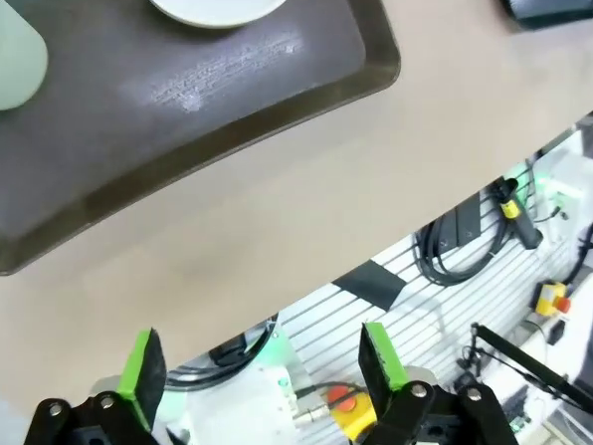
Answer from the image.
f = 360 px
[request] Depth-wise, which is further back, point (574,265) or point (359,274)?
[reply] point (574,265)
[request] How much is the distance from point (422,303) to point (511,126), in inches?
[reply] roughly 13.7 inches
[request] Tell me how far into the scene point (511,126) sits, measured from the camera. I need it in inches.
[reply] roughly 15.4 inches
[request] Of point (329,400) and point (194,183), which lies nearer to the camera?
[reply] point (194,183)
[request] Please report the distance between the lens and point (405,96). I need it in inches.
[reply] roughly 12.8 inches
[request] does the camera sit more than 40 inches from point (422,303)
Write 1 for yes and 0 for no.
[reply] 0
